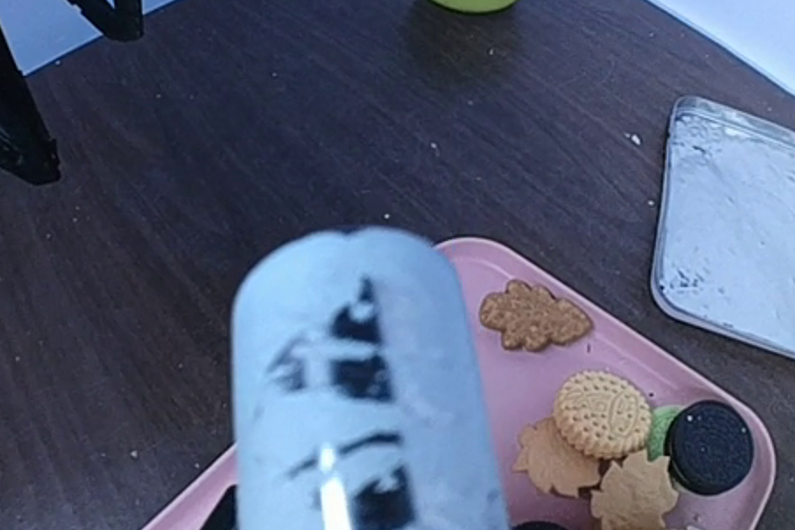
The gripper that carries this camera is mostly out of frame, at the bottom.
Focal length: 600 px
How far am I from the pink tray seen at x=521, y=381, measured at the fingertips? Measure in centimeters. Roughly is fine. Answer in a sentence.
Distance from the claw tips to the pink tray seen at x=521, y=381 is estimated at 20 cm.
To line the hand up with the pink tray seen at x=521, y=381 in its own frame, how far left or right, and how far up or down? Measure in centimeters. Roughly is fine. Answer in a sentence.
The gripper should go 8 cm to the right and 11 cm down.
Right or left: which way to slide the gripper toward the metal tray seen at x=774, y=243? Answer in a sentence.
The metal tray seen at x=774, y=243 lies to the gripper's right.
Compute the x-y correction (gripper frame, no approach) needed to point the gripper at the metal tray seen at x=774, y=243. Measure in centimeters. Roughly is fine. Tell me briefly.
You'd move 27 cm to the right and 7 cm down.
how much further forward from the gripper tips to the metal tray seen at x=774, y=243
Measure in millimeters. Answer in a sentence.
Projected onto the approach axis, the distance from the fingertips to the metal tray seen at x=774, y=243 comes to 212 mm.
